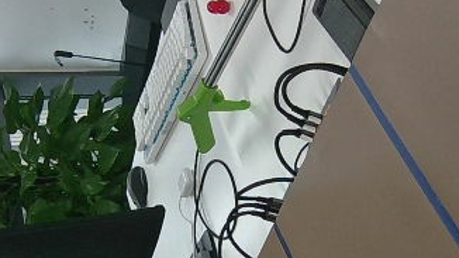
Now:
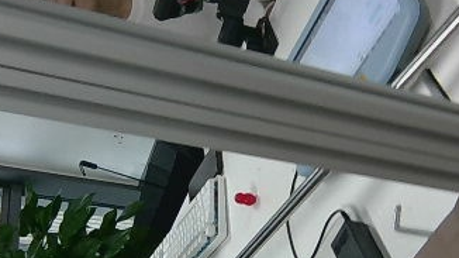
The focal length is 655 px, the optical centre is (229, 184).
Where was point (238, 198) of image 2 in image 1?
[211, 7]
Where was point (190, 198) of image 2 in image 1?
[165, 31]
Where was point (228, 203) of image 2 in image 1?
[203, 20]
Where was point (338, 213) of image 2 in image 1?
out of view
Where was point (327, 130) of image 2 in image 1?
out of view
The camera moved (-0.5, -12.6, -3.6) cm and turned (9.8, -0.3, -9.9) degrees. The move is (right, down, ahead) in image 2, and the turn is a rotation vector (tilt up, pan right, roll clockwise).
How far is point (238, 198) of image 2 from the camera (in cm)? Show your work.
Match in image 1: (211, 7)
Lens distortion: small
Without the rotation = (211, 7) rotated by (-9.8, 0.3, 9.9) degrees = (235, 122)
Shift in y = 122 - 198 = -76 px
Pixels from centre = 122 - 184 = -62 px
Depth = (focal length * move down - pixels from centre * move ahead) / shift = (655 * (-12.6) - (-62) * (-3.6)) / (-76) = (-8253 - 223.2) / (-76) = -8476.2 / (-76) = 111.5 cm
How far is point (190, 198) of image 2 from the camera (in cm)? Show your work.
Match in image 1: (165, 31)
Lens distortion: small
Without the rotation = (165, 31) rotated by (-9.8, 0.3, 9.9) degrees = (187, 137)
Shift in y = 137 - 198 = -61 px
Pixels from centre = 137 - 184 = -47 px
Depth = (focal length * move down - pixels from centre * move ahead) / shift = (655 * (-12.6) - (-47) * (-3.6)) / (-61) = (-8253 - 169.2) / (-61) = -8422.2 / (-61) = 138.1 cm
